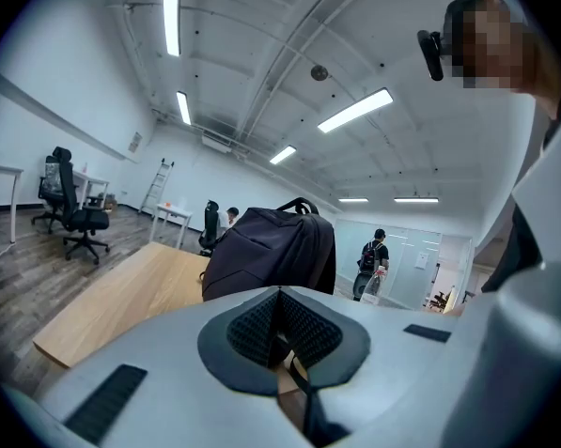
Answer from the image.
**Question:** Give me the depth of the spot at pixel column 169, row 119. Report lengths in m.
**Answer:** ~3.09 meters

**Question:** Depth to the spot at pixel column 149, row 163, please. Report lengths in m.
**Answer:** ~3.30 meters

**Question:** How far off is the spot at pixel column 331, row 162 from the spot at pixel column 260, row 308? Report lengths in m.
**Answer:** ~4.80 meters

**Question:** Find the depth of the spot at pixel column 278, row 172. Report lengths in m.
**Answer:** ~4.80 meters

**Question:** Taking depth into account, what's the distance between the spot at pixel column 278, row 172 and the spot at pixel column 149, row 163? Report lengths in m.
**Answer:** ~4.32 meters

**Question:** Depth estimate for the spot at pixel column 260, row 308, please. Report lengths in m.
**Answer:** ~0.09 meters

